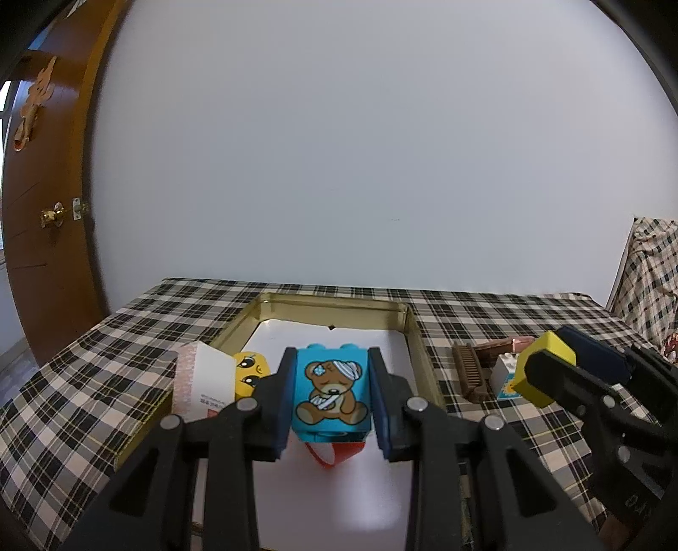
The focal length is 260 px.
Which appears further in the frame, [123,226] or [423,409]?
[123,226]

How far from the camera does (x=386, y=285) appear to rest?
0.499 metres

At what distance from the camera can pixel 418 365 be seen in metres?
0.235

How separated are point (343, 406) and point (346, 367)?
1.7cm

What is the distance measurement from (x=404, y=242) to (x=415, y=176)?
0.126m

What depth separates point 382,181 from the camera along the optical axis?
42.9cm

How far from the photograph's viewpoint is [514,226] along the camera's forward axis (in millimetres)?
432

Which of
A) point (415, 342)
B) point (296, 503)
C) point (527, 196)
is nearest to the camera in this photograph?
point (296, 503)

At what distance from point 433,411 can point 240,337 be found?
246 millimetres

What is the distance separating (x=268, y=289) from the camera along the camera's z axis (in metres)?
0.477

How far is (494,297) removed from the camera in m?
0.467

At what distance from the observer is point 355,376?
101mm

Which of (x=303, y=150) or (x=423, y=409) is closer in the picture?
(x=423, y=409)

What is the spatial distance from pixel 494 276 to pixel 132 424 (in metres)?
0.632

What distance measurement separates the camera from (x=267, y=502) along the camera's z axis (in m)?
0.122

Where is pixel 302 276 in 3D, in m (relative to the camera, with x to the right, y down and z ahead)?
(-0.057, -0.026, 0.505)

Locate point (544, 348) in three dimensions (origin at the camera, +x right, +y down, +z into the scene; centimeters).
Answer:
(10.4, 2.8, 9.3)
